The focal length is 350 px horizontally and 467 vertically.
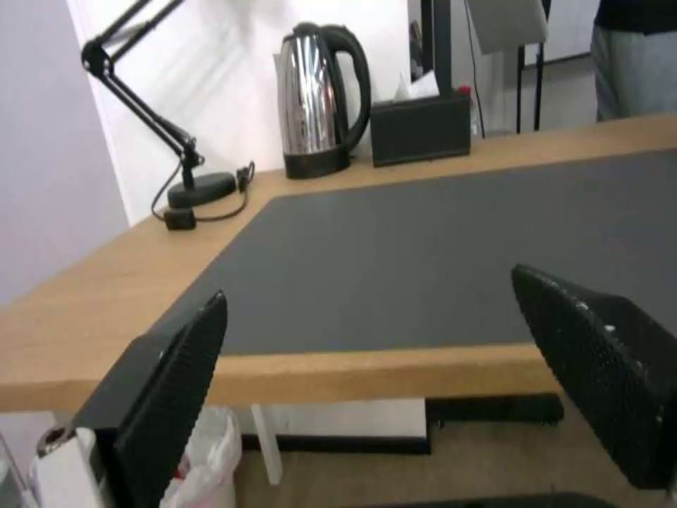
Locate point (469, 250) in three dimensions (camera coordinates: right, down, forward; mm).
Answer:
(121, -7, 322)

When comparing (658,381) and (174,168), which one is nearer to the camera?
(658,381)

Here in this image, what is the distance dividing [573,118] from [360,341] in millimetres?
3063

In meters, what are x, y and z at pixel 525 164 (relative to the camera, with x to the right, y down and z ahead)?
(0.293, -0.113, 0.541)

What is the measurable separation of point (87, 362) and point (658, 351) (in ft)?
1.081

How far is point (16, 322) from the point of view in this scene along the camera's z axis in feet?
1.166

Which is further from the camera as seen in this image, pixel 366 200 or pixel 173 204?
pixel 173 204

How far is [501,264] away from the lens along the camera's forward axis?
0.292 metres

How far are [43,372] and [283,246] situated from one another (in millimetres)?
234

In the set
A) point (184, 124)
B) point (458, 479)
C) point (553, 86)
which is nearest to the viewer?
point (184, 124)

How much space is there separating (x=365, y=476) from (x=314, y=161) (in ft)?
2.863

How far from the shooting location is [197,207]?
68.3cm

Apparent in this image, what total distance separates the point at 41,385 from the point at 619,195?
1.827 feet

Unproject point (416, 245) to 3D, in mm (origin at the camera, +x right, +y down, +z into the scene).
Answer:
(78, -11, 352)

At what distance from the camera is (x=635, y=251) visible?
0.272 metres

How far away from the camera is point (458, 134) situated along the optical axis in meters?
0.682

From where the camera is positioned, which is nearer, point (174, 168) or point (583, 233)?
point (583, 233)

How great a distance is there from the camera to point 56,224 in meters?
0.799

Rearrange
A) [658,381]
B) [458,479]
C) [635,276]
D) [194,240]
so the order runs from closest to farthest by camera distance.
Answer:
[658,381] → [635,276] → [194,240] → [458,479]

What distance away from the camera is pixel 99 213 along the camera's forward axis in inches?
35.46

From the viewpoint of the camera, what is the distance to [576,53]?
8.023 ft

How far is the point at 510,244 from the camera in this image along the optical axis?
319 millimetres

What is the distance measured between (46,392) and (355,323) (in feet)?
0.763
